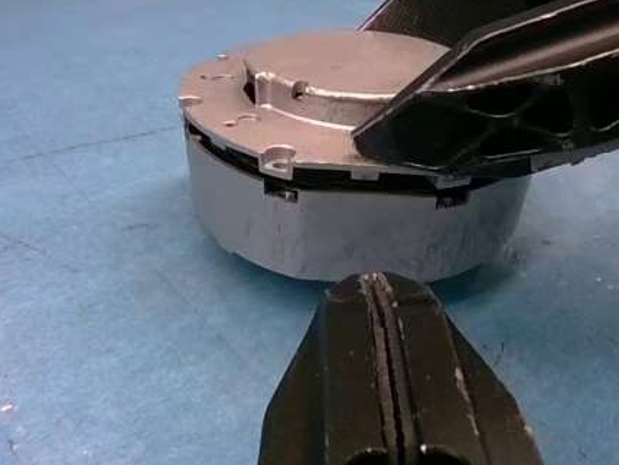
Along the camera's viewing axis, the spot at (13, 124) is 21 cm out.
Of the two, the spot at (429, 176) and the spot at (20, 264), the farther is the spot at (20, 264).
Going straight from the spot at (429, 176) to the spot at (449, 109) covers 2 cm.
